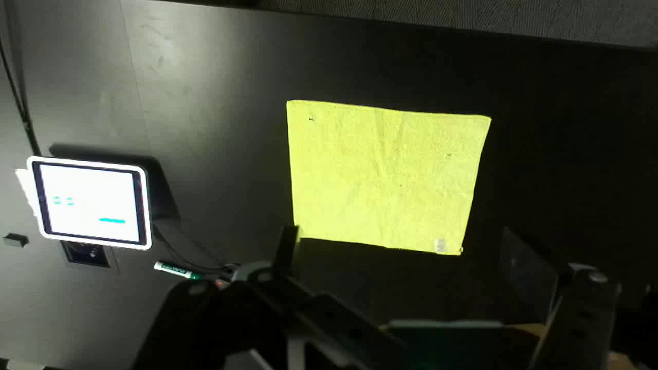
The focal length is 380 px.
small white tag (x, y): (440, 245)
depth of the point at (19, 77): 30.1 inches.
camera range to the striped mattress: Not in the image.
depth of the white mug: Not visible.
